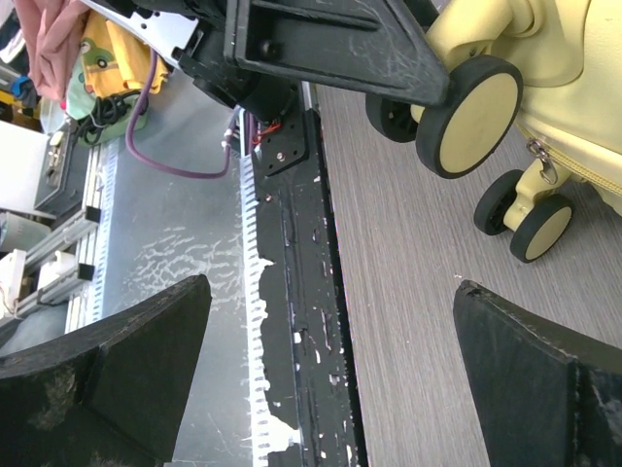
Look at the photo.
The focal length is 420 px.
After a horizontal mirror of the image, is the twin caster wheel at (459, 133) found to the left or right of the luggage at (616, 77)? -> Right.
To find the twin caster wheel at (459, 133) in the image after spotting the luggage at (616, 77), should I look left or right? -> Left.
